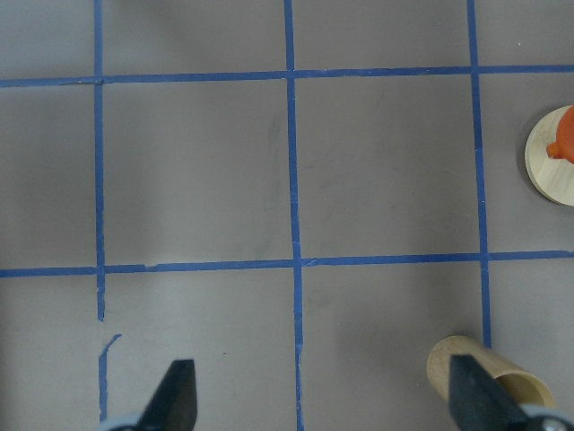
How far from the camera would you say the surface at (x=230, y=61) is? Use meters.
The depth is 0.528 m.
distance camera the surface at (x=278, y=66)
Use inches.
The depth is 20.8 in.
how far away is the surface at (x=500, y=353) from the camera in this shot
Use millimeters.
Depth: 524 mm.
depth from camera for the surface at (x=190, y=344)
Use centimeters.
Approximately 51.9 cm.
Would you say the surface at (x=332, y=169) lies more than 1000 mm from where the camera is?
no
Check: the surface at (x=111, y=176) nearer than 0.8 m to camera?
yes
